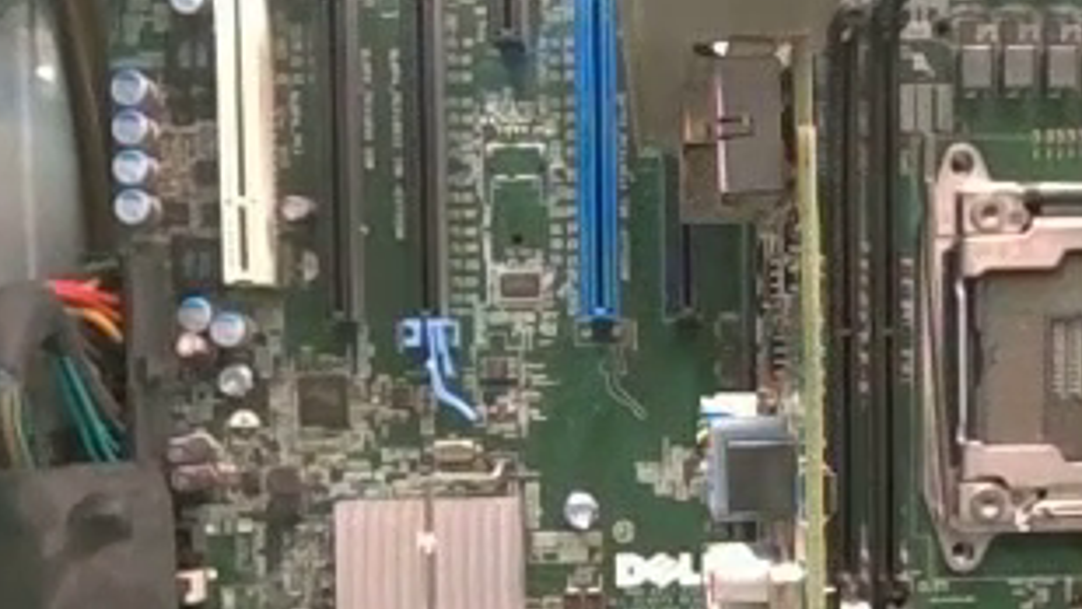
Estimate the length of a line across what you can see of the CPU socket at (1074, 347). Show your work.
Physical span: about 8.4 cm
Opposite edges: (1074, 183), (1074, 530)
Span in pixels = 530 - 183 = 347 px
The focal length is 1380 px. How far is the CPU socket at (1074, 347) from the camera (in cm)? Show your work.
Distance from the camera = focal length * physical span / span in pixels = 1380 * 8.4 / 347 = 33.4 cm
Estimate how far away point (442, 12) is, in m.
0.326
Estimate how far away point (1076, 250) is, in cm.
33.1
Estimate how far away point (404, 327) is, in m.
0.321
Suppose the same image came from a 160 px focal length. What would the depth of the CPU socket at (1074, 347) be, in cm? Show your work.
Distance from the camera = focal length * physical span / span in pixels = 160 * 8.4 / 347 = 3.9 cm
